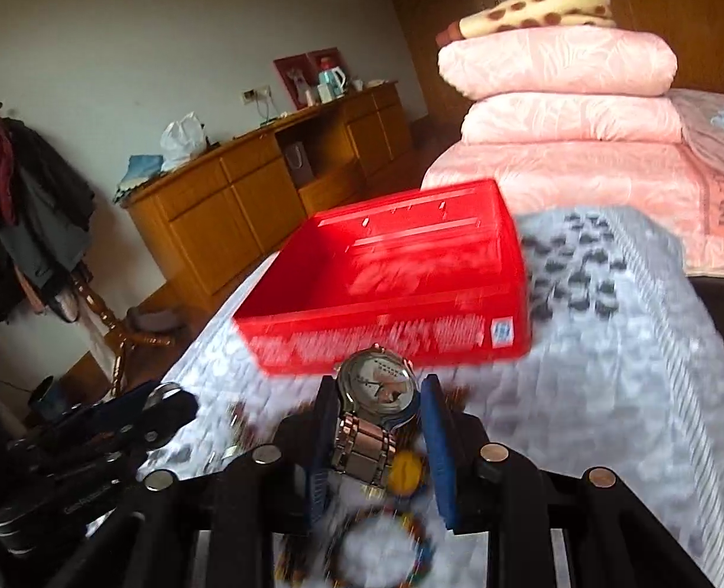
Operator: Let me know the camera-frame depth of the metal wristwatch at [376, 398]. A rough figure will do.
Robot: 5 inches.
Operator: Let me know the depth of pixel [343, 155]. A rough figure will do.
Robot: 95 inches.
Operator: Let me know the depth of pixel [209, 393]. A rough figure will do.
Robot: 14 inches.
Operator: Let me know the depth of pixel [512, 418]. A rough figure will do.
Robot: 9 inches.
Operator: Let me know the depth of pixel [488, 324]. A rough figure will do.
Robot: 10 inches.
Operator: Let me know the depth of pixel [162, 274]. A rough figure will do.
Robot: 74 inches.
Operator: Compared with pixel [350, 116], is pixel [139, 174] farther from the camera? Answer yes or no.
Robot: No.
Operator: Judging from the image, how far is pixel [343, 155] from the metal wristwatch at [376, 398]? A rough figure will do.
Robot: 98 inches.
